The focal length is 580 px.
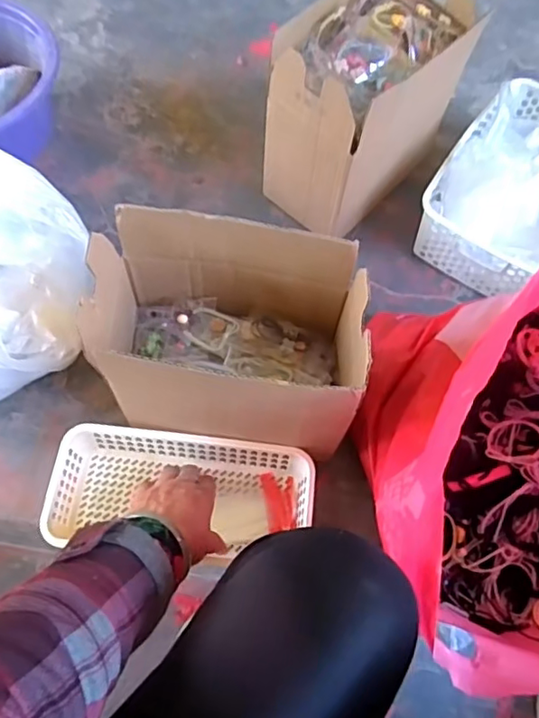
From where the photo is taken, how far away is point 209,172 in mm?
834

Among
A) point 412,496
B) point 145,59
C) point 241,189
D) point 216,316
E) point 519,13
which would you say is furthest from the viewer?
point 519,13

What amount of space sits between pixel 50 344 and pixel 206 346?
15.2 centimetres

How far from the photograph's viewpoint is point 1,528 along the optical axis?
24.59 inches

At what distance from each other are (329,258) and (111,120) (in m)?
0.525

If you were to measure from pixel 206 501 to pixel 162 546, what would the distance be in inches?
3.16

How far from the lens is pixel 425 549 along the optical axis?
0.411m

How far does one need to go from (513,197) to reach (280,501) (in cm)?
49.3

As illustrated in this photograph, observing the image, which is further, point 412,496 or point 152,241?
point 152,241

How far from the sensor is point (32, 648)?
1.024 feet

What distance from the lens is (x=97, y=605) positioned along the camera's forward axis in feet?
1.216

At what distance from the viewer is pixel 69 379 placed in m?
0.688

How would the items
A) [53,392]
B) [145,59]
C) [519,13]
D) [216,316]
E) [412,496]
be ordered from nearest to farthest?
[412,496]
[216,316]
[53,392]
[145,59]
[519,13]

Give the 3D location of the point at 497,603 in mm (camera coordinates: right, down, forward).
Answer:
(213, 230, 530)

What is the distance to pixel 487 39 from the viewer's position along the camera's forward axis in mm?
1038

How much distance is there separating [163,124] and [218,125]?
81mm

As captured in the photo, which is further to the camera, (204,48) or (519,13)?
(519,13)

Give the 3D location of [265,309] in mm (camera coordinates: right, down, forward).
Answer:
(-4, -52, 619)

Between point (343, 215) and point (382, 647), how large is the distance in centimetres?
52.9

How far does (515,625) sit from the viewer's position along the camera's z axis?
1.706 feet

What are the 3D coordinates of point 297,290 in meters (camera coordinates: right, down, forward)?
(0.028, -0.068, 0.586)

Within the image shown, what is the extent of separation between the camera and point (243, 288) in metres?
0.603

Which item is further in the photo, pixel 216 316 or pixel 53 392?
pixel 53 392
